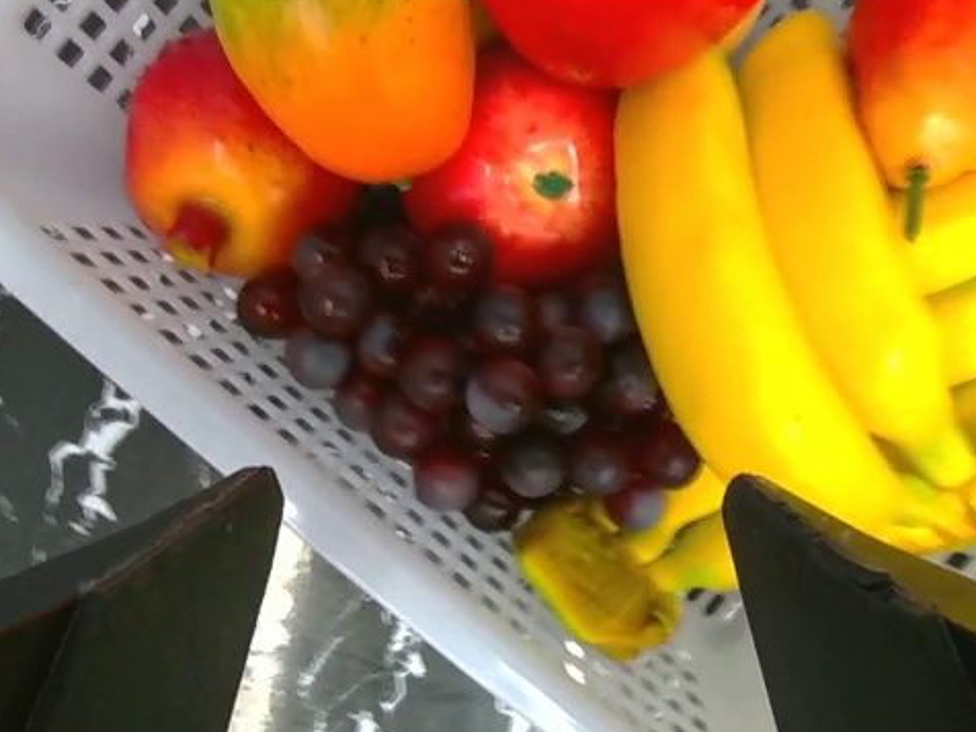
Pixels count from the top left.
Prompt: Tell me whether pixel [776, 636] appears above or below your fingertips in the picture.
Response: Pixel [776, 636] appears below the fingertips in the picture.

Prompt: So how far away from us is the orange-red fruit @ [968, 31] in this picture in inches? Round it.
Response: 8 inches or so.

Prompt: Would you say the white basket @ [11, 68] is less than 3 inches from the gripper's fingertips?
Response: nope

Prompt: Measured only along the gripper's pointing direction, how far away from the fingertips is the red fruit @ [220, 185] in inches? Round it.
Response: Roughly 4 inches ahead of the tips.

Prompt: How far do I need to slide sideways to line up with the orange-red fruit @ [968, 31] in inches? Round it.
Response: Estimate: 5 inches to the right.

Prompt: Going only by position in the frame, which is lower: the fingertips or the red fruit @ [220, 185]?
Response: The fingertips are lower in the frame.

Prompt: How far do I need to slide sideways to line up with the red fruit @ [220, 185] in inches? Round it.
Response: 3 inches to the left, roughly.

